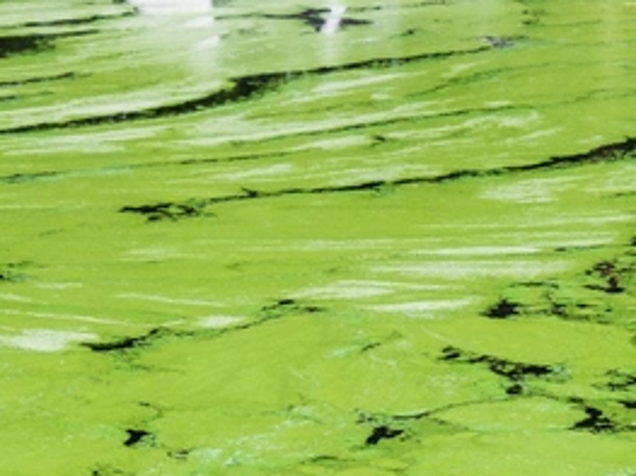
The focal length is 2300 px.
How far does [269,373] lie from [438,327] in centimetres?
49

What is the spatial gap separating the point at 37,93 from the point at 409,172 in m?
1.76

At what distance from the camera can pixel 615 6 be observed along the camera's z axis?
10.2 meters

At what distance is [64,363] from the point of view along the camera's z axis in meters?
4.86

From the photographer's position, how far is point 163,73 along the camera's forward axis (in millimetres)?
8326

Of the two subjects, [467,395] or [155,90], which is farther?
[155,90]

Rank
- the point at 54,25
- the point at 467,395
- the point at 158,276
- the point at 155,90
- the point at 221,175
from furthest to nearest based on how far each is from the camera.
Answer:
the point at 54,25 > the point at 155,90 > the point at 221,175 > the point at 158,276 > the point at 467,395

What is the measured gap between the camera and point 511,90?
8020 millimetres

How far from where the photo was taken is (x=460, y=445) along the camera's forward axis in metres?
4.38

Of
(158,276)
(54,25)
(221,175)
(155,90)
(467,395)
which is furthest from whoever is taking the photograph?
(54,25)

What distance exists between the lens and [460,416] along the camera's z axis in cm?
455

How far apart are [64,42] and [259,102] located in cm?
154

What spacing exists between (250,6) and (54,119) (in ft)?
9.27

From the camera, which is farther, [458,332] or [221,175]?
[221,175]

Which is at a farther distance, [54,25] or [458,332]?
[54,25]

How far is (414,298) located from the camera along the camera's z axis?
5330mm

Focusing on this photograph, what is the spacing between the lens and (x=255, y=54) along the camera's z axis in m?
8.77

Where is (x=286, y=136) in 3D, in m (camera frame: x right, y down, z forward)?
(-0.10, -0.32, 7.17)

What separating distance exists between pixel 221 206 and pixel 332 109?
147 centimetres

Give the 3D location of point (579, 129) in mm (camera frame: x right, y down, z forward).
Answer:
(835, -347, 7341)

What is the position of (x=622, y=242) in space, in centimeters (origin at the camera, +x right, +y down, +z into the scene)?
(78, 1, 590)

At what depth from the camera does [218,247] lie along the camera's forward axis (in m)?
5.77

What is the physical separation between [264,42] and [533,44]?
3.48ft
